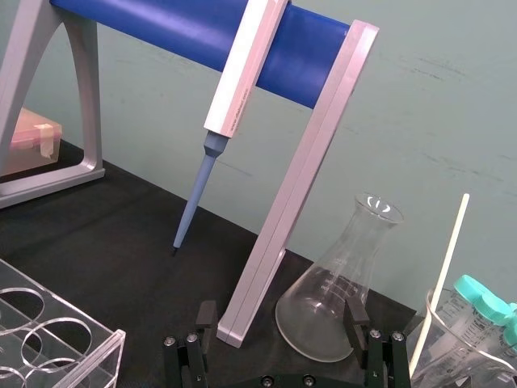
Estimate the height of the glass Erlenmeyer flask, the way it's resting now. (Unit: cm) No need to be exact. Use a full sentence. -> The glass Erlenmeyer flask stands 15 centimetres high.
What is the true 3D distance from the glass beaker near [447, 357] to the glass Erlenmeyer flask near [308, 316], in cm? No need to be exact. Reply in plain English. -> Straight-line distance, the glass beaker near [447, 357] to the glass Erlenmeyer flask near [308, 316]: 11 centimetres.
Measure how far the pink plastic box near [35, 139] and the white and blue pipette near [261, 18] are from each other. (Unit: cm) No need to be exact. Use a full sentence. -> Between the pink plastic box near [35, 139] and the white and blue pipette near [261, 18], the distance is 33 centimetres.
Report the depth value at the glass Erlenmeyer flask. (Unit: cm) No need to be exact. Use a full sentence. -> The glass Erlenmeyer flask has a depth from the camera of 28 centimetres.
